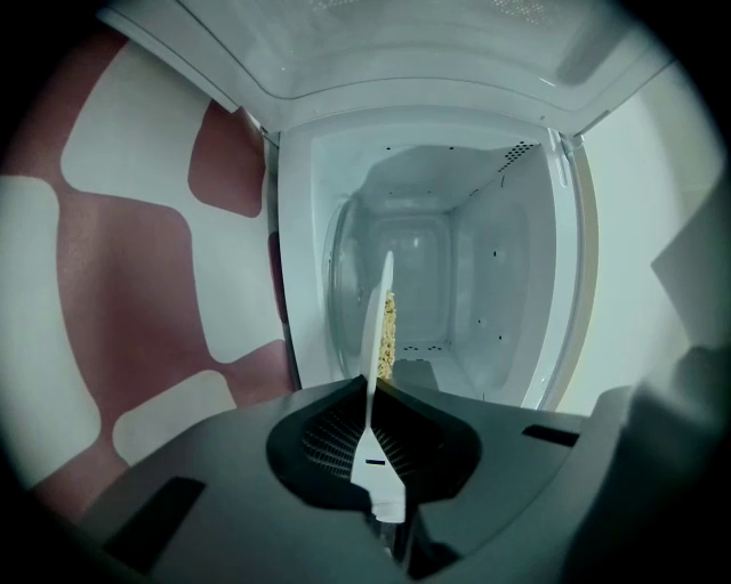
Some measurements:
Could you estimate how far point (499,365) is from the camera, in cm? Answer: Roughly 17.5 cm.
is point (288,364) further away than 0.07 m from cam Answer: Yes
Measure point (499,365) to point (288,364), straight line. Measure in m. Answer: Looks like 0.240 m.
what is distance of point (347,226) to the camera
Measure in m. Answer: The camera is 0.186 m from point (347,226).
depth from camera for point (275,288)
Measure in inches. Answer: About 5.0 in from the camera.
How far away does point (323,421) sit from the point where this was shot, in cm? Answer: About 6.5 cm.
